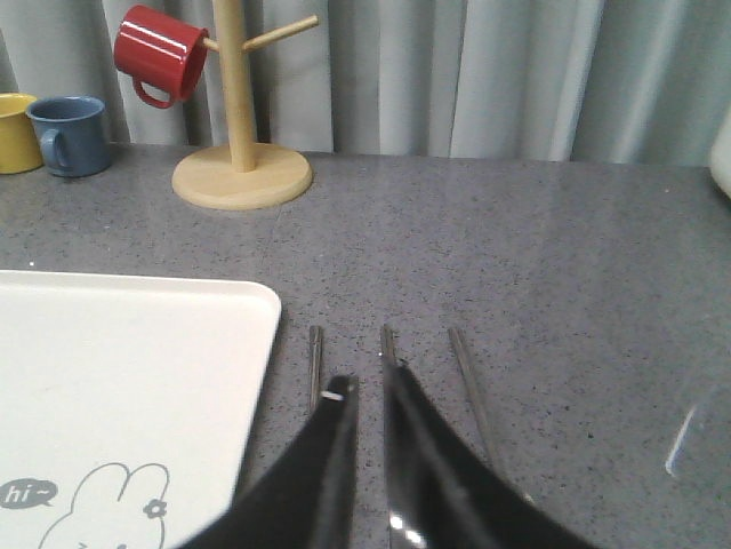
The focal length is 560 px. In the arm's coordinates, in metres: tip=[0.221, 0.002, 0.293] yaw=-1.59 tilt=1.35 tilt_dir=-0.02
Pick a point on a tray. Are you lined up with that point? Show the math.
Tray: pixel (127, 379)
Going straight down, the gripper lands: below the picture
Offset right in the picture ≈ -0.160 m
Offset up in the picture ≈ 0.188 m
Picture right, in the arm's axes = (cos(yaw), sin(yaw)) = (cos(-1.59), sin(-1.59)) = (-0.019, -1.000)
Picture up, in the arm's axes = (-sin(yaw), cos(yaw)) = (1.000, -0.019)
Move = offset right * picture right + offset up * picture up = -0.160 * (-0.019, -1.000) + 0.188 * (1.000, -0.019) = (0.191, 0.156) m
Goal = tip + move = (0.221, 0.002) + (0.191, 0.156) = (0.412, 0.158) m
Length of the move = sqrt(0.191^2 + 0.156^2) = 0.247 m
Lined up (within 0.02 m)? 0.247 >= 0.02, so no
